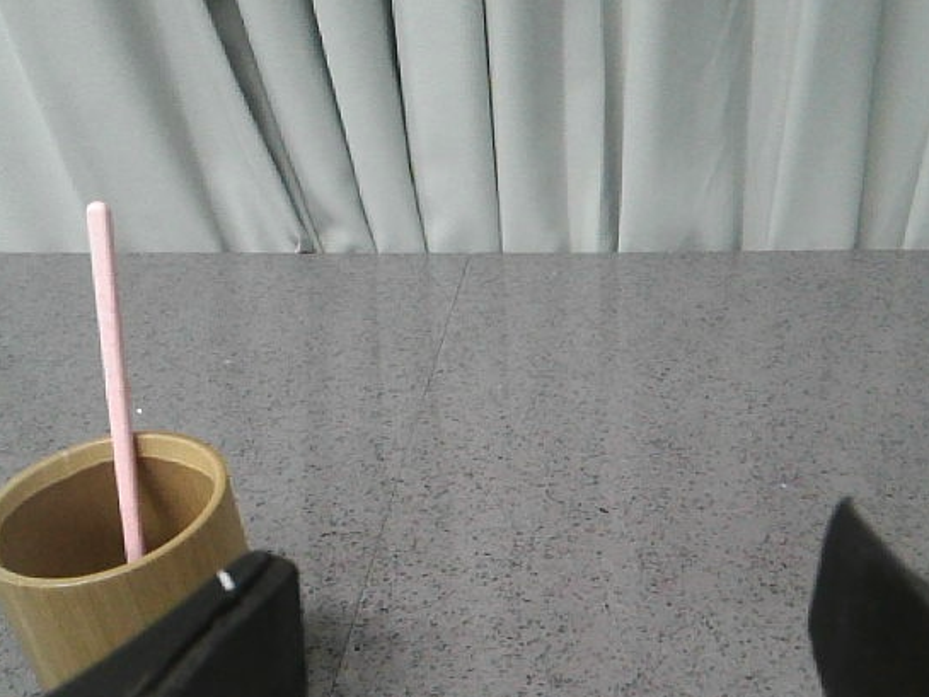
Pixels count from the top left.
Question: From the tips of the fingers, how far is it to the cup at (72, 599), in cm?
Answer: 21.1

